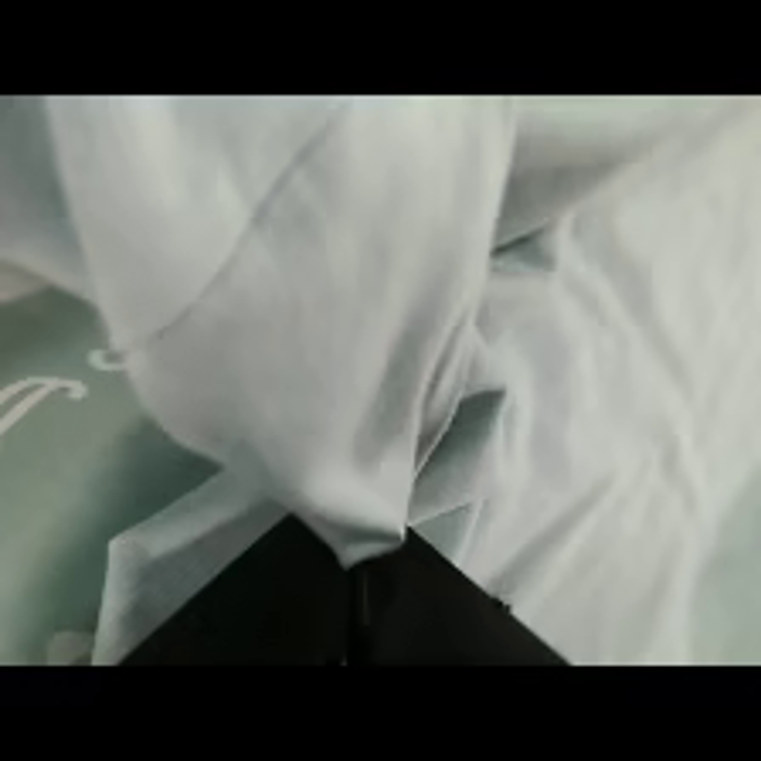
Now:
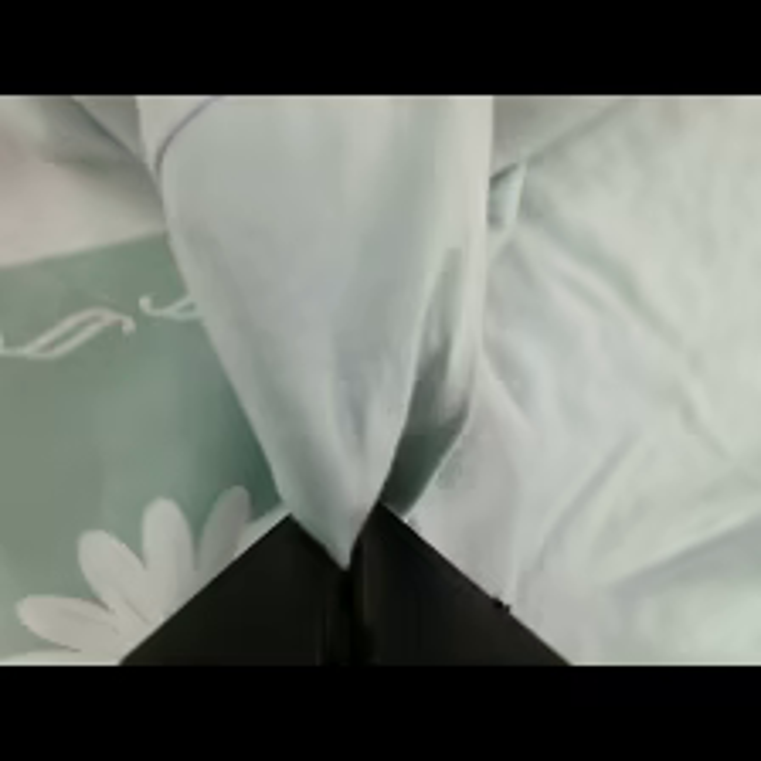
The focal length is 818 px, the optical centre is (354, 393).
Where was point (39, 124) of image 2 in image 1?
out of view
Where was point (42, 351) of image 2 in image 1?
out of view
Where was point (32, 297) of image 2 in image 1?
out of view
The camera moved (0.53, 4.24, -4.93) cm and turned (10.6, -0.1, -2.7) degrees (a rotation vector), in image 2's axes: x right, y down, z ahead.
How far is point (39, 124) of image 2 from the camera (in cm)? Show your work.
In image 1: out of view, so can't triangulate
Estimated depth ≈ 18.0 cm
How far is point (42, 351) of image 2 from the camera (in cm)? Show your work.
In image 1: out of view, so can't triangulate
Estimated depth ≈ 19.9 cm
